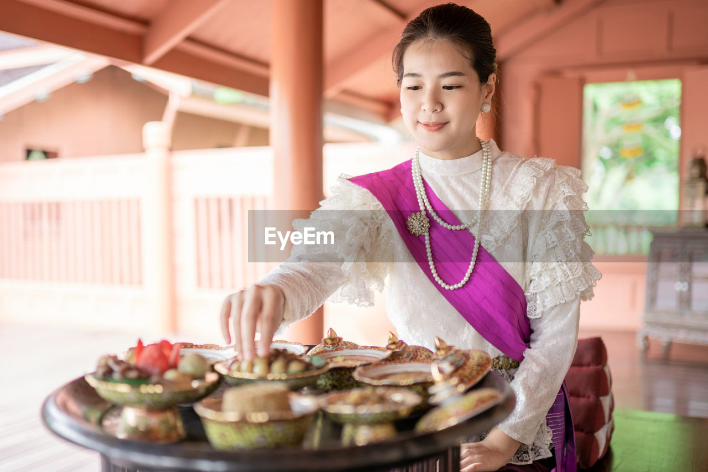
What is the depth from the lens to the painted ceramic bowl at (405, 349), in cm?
99.1
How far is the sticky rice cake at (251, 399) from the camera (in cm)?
68.0
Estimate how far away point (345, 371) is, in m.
0.915
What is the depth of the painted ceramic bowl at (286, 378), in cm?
82.4
